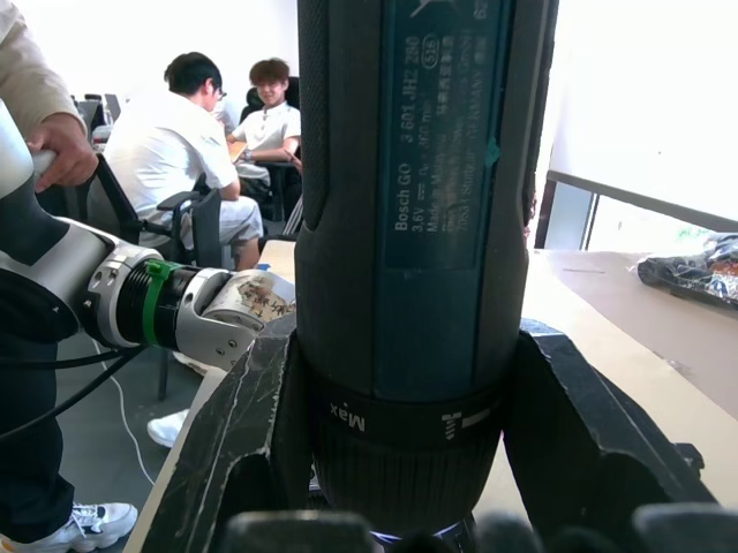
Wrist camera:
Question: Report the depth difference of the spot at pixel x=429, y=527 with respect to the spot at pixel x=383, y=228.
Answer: The spot at pixel x=429, y=527 sits 2.2 cm further back.

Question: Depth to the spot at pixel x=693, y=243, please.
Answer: 60.8 cm from the camera.

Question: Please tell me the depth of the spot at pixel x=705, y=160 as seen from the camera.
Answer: Approximately 91.8 cm.

